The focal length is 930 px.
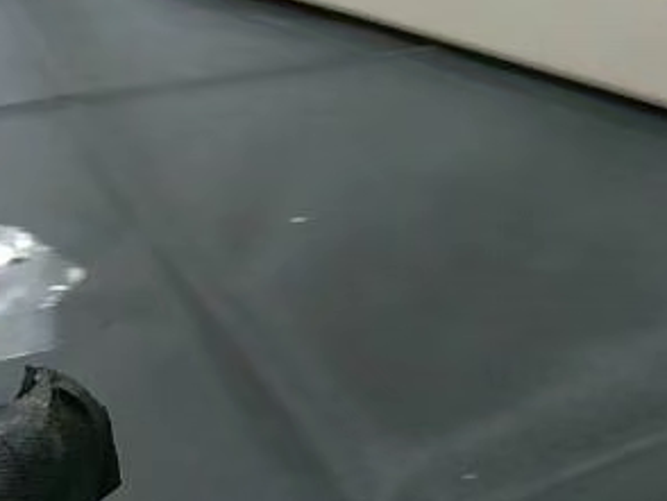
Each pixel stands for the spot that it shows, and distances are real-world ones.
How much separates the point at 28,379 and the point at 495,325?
121mm

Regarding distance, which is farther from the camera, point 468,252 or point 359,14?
point 359,14

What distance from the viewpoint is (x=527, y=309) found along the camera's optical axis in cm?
20.7

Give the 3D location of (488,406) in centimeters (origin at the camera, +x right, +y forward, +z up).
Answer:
(3.0, 18.0, -3.1)

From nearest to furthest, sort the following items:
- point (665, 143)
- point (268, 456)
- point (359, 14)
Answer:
point (268, 456)
point (665, 143)
point (359, 14)

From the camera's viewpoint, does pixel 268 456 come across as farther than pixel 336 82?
No

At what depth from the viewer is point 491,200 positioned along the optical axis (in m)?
0.246

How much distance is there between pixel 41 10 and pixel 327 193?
0.584 feet

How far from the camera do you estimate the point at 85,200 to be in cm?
24.4

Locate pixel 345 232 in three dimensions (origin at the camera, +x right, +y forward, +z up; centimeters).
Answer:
(0.3, 23.3, 0.4)

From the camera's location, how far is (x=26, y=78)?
310 mm

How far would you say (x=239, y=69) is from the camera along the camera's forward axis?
0.319 metres

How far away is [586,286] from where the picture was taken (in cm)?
21.4

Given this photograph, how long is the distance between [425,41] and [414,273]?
148 mm

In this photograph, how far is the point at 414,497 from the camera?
160 millimetres

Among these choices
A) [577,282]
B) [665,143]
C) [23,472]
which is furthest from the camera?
[665,143]

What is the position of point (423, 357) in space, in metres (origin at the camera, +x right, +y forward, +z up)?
(0.019, 0.193, -0.022)

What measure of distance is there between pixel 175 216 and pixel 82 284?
0.036 metres

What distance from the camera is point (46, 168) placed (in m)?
0.258

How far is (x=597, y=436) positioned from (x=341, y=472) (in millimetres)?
50

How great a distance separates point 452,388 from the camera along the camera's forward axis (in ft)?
0.605

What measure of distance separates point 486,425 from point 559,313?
4.1 cm
